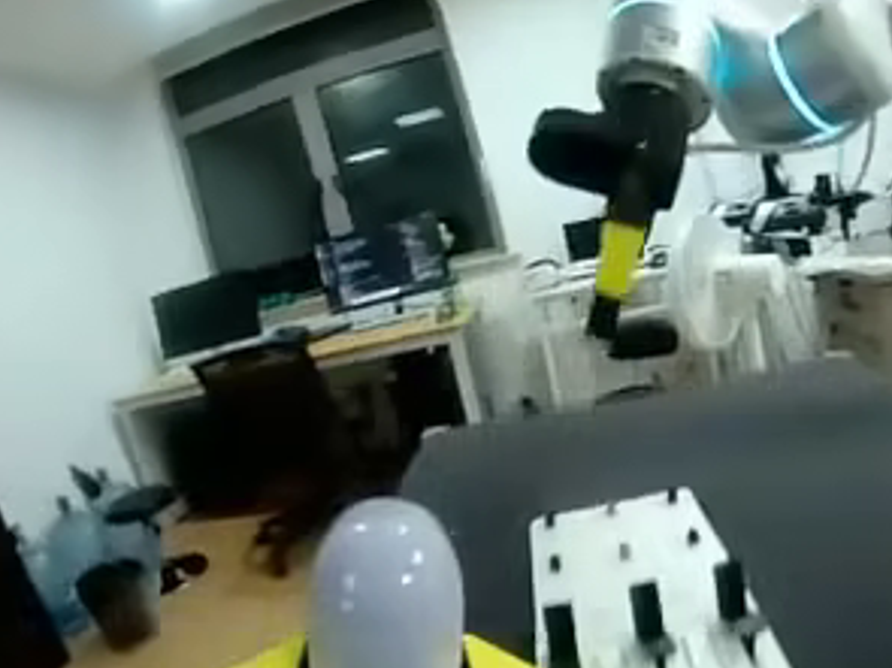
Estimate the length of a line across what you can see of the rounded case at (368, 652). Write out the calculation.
Real size: about 2.4 cm
Endpoints: (306, 652), (461, 652)
Size in pixels = 461 - 306 = 155 px
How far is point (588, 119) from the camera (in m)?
0.401
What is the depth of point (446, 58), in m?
2.833
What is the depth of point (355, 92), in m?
3.028
